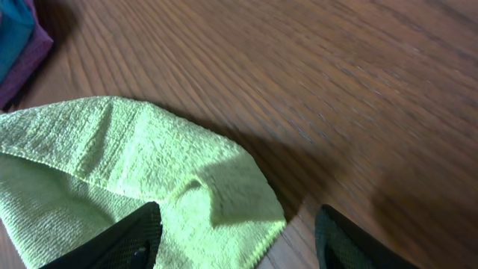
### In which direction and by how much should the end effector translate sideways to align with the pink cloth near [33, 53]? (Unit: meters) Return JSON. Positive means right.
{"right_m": -0.240}

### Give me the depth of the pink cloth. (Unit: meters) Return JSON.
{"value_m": 0.282}

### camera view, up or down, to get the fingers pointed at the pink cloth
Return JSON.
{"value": "up"}

